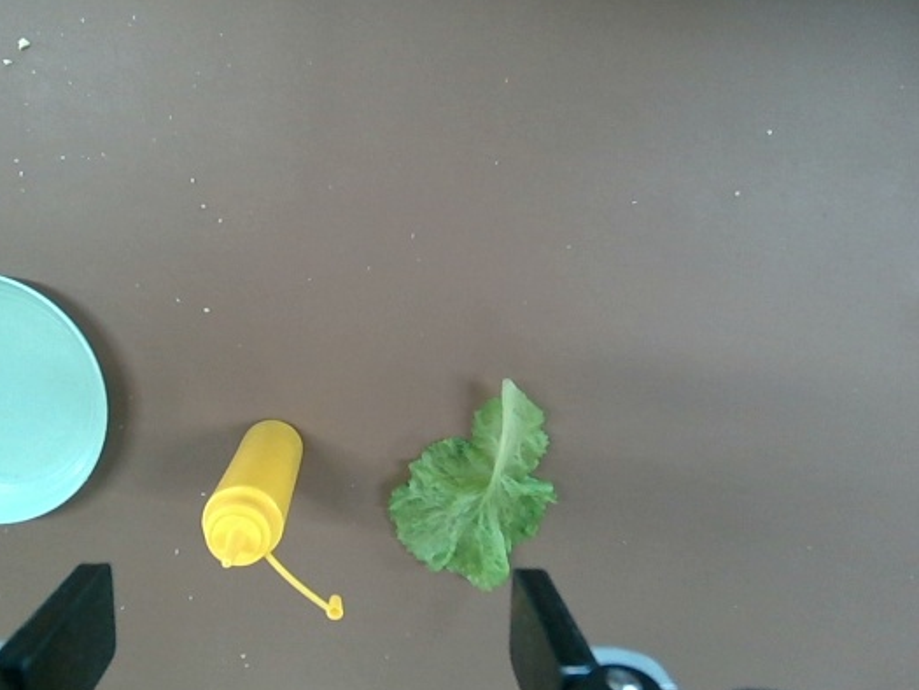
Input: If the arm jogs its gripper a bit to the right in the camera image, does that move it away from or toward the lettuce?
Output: toward
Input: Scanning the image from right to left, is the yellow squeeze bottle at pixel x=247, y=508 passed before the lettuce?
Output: no
